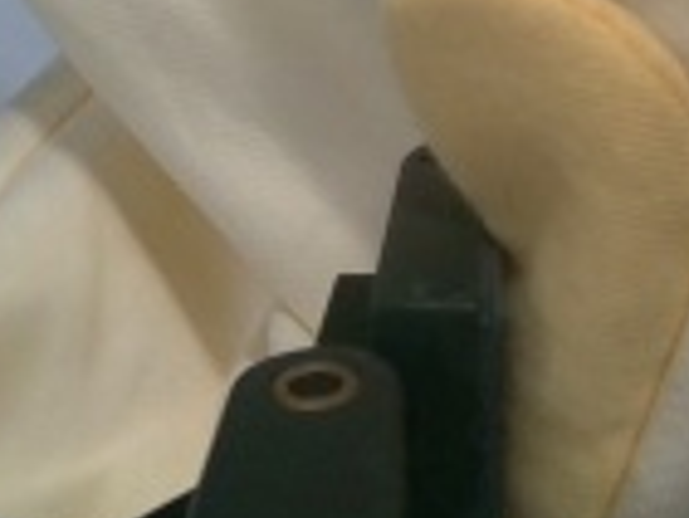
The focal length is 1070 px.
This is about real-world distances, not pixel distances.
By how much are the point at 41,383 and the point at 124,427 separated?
0.01 meters

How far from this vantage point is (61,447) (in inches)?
7.06

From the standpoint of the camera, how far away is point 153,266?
18.6cm

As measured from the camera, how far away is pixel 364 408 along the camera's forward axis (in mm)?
70

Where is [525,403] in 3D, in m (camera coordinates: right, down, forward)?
(0.014, 0.011, 0.084)

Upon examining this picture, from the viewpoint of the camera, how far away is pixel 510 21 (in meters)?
0.07

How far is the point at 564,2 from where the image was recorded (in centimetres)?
7.3

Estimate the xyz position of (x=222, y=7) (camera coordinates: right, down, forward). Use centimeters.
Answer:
(-1.3, -2.7, 11.3)

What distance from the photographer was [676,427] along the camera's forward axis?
7.8 cm

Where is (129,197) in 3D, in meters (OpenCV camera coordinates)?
(-0.036, -0.011, 0.188)

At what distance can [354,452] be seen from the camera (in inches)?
2.58

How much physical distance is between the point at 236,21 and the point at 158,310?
0.267 feet

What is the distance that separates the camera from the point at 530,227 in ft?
0.27

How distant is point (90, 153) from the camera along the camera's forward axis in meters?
0.19

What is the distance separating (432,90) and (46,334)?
113 millimetres
